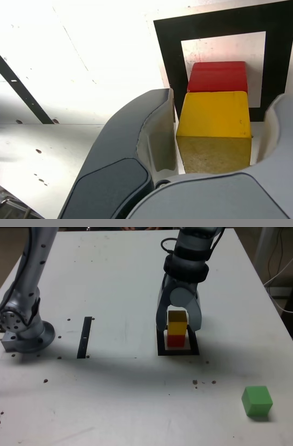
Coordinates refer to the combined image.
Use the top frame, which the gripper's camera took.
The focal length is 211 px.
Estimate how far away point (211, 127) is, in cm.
11.6
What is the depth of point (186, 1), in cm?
14.4
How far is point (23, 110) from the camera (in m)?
0.267
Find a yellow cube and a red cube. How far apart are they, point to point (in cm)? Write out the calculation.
Yellow cube: pixel (215, 114), depth ≈ 12.3 cm
Red cube: pixel (217, 76), depth ≈ 15.3 cm
Offset across the image ≈ 2.8 cm
Depth offset = 15.3 - 12.3 = 3.0 cm
Distance = √(offset across the image² + depth offset²) = √(2.8² + 3.0²) = 4.1 cm
